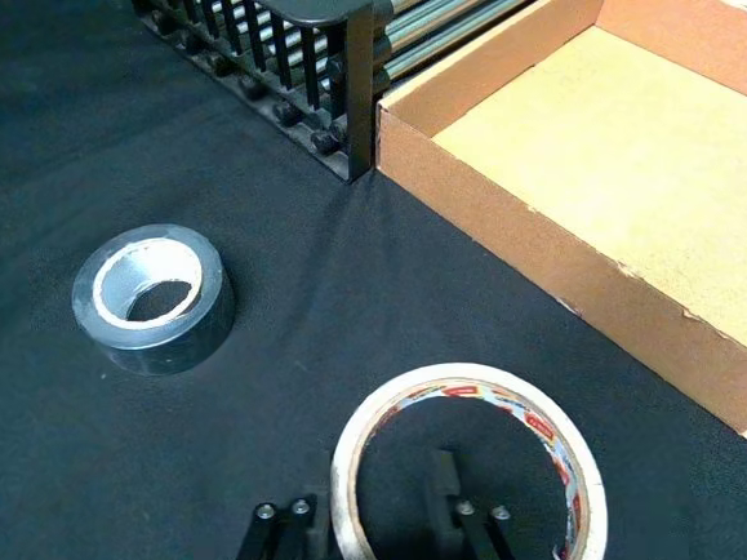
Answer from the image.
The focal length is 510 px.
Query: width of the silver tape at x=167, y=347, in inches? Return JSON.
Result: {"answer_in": 2.3}
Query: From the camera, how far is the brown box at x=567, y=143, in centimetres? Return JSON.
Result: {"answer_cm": 26.9}
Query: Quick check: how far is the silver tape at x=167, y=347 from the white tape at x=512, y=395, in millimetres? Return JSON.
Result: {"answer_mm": 129}
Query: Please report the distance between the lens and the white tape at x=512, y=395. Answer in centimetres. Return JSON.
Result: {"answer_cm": 18.9}
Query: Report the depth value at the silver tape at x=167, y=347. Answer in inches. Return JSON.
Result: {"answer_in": 7.4}
